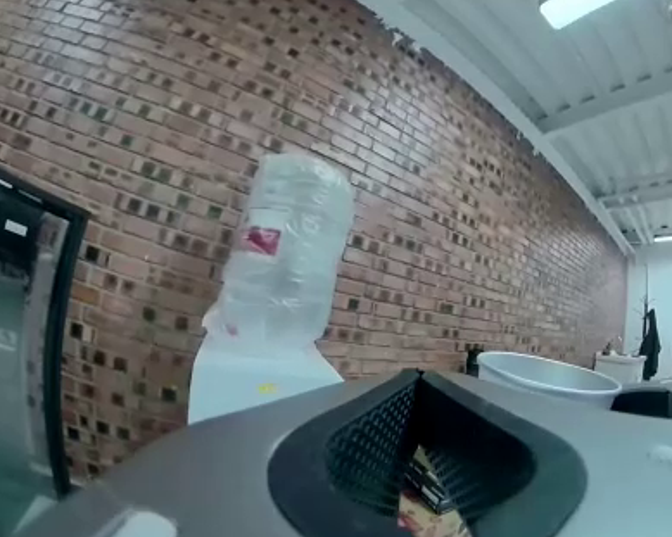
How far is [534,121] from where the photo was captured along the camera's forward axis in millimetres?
1640

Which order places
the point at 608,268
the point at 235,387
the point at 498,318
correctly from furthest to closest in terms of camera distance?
the point at 608,268, the point at 498,318, the point at 235,387

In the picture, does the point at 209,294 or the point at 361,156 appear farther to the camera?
the point at 361,156

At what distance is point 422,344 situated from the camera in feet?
3.588

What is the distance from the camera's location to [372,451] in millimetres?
78

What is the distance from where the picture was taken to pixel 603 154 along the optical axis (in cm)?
157.9

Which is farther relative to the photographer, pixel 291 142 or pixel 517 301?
pixel 517 301

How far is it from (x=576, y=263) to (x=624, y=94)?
5.060ft

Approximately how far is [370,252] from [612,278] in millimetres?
3715

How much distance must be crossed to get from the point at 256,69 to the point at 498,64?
1.734 meters

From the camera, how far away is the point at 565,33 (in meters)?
0.854

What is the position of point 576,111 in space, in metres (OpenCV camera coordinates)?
(1.855, -1.306, 1.296)

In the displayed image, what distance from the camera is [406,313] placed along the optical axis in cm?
106.6

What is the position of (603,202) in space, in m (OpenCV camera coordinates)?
(3.025, -0.753, 1.919)

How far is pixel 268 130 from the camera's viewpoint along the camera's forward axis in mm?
880

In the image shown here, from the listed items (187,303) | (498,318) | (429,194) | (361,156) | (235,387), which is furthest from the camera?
(498,318)

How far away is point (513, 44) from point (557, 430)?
7.278 feet

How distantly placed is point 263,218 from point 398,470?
1.706ft

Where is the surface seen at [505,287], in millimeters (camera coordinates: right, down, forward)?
(975, 126, 1306)

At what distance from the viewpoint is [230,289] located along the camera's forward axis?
53.2 centimetres

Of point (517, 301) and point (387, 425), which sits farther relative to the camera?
point (517, 301)

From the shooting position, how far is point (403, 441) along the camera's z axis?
9.3 centimetres

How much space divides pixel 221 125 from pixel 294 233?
58.8cm
